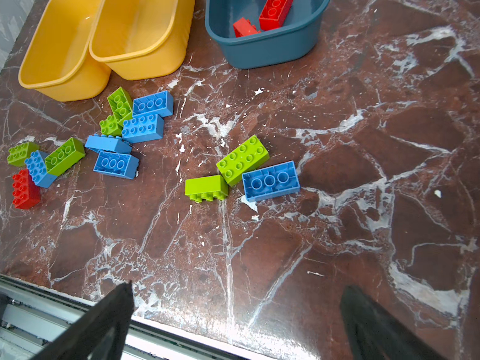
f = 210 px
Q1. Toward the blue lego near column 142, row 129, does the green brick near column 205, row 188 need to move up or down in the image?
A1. up

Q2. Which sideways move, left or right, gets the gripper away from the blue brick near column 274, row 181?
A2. left

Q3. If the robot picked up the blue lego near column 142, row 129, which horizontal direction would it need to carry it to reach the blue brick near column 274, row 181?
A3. right

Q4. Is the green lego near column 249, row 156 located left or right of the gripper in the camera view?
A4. right

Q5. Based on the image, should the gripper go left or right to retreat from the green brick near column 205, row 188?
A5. right

